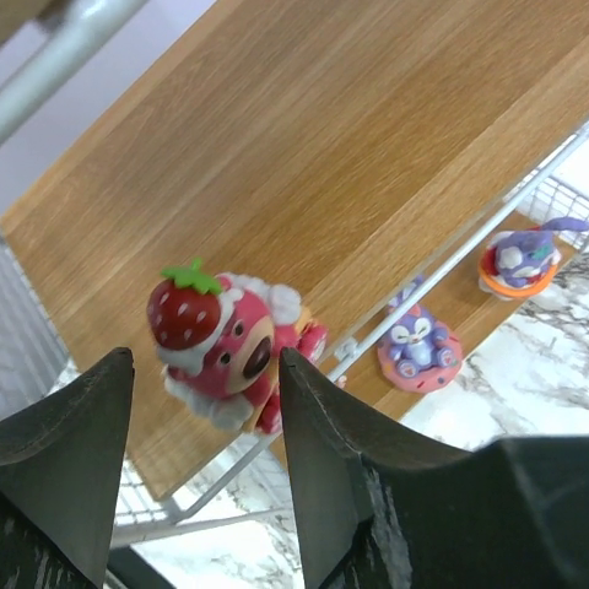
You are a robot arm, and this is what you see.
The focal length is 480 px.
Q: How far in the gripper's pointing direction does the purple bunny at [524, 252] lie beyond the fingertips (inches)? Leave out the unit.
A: 6
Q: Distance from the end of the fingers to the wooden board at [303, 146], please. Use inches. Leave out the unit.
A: 5
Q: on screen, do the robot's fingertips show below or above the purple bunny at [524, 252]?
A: below
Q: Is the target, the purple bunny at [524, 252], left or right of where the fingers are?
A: right
